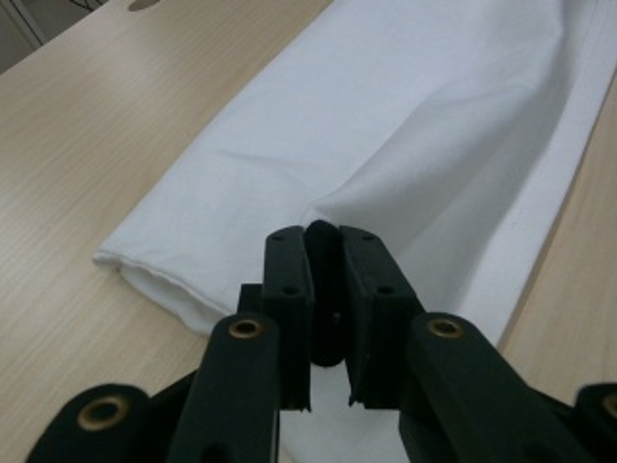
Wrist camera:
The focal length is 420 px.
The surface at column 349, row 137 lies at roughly 20 centimeters from the camera.
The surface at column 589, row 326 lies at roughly 15 centimeters from the camera.
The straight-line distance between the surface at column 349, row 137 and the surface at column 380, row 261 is 13 centimeters.
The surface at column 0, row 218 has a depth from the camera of 27 centimeters.
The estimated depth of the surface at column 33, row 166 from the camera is 30 centimeters.
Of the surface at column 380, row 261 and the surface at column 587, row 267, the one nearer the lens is the surface at column 380, row 261.
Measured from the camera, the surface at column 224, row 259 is 17 centimeters away.
